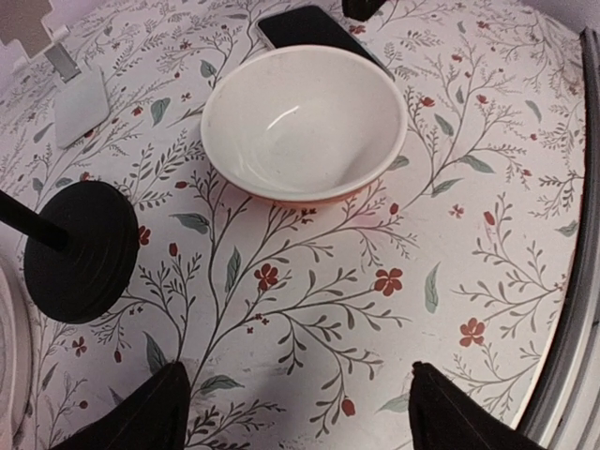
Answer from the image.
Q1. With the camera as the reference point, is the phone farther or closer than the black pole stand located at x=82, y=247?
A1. Farther.

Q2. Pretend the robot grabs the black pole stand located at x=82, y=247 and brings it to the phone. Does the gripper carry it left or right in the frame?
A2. Right.

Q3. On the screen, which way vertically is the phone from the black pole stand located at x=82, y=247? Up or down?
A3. Up.

